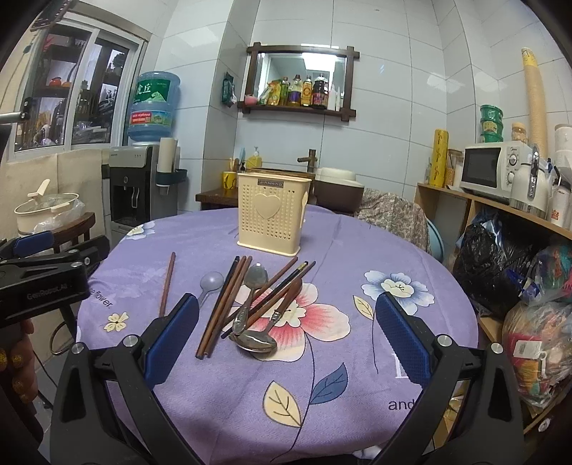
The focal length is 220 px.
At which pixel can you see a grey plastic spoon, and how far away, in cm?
(210, 282), 30.3 cm

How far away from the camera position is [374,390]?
158mm

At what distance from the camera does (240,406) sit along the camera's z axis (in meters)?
0.14

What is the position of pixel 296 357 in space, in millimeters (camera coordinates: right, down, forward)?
(11, 132, 201)

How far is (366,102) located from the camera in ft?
3.91

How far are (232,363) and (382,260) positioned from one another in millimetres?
391

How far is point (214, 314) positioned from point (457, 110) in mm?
1645

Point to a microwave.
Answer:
(489, 168)

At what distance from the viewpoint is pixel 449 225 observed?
108.4 cm

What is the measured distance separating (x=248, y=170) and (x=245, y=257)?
0.77m

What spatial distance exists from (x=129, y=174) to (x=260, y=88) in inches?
40.11

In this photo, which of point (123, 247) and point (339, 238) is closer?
point (123, 247)

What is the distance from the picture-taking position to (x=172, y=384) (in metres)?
0.14

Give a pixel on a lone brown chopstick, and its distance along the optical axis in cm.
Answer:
[167, 282], 29.5 cm

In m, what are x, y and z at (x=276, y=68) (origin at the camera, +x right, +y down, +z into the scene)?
(-0.069, -1.122, 1.222)

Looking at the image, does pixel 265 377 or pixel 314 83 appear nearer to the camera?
pixel 265 377

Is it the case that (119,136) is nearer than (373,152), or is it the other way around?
(119,136)

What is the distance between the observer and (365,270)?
409 millimetres

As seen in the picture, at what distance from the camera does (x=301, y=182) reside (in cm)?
39.3

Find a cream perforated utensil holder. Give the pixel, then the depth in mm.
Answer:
(271, 212), 428 mm

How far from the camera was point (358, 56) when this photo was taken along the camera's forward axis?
1.07 m

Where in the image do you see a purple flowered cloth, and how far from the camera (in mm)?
[357, 357], 202 mm
